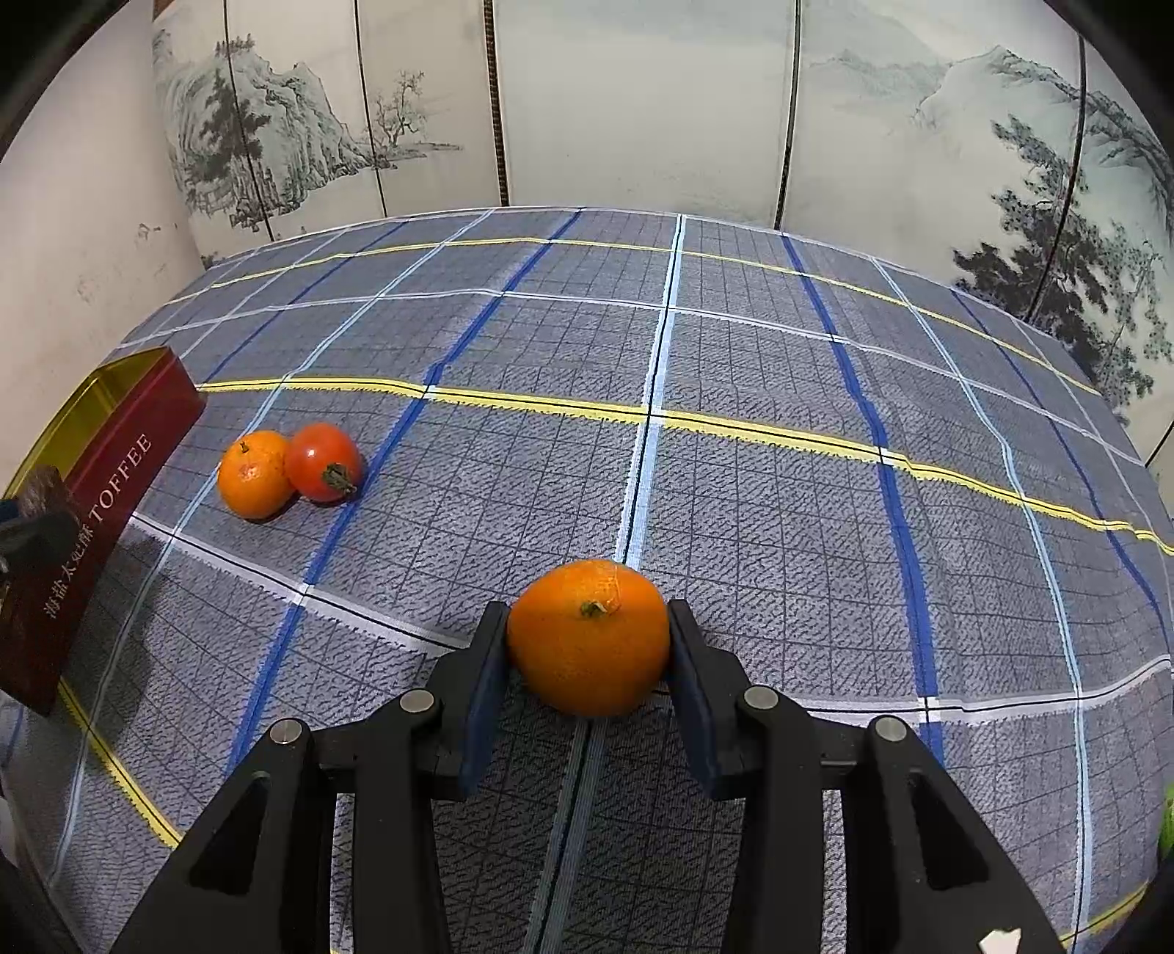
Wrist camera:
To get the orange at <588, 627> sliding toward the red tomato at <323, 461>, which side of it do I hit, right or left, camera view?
right

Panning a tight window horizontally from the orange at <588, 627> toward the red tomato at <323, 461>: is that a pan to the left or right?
left

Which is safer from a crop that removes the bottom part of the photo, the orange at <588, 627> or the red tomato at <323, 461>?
the red tomato

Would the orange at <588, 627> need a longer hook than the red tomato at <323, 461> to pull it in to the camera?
no

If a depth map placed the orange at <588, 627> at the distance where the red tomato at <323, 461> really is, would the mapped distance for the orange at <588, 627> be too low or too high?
too high

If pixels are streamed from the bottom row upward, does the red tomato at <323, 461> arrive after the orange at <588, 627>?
yes

